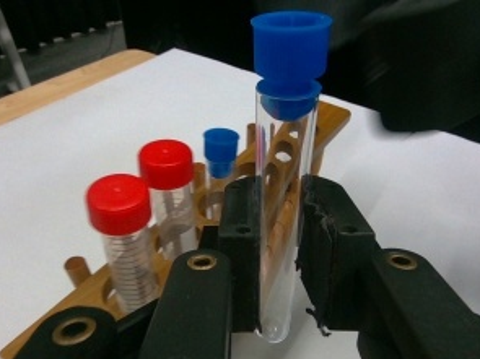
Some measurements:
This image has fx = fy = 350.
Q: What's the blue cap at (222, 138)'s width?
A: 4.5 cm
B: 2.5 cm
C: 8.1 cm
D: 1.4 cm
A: D
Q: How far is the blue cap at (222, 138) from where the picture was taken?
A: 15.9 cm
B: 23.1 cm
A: A
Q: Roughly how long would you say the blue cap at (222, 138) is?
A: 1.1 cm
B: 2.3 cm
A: B
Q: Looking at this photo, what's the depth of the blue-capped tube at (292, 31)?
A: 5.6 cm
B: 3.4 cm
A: A
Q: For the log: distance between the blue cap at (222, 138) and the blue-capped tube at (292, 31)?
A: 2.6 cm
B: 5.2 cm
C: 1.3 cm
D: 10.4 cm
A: D
